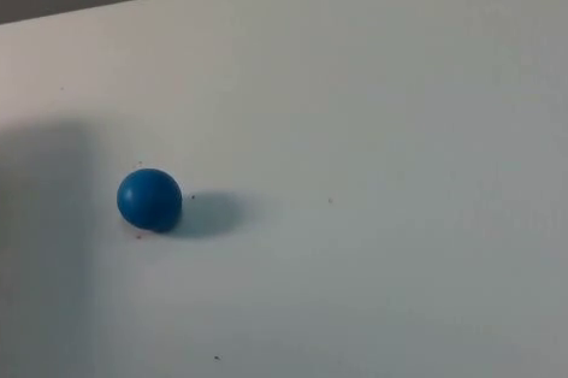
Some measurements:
| width of the ball in scene | 4 cm |
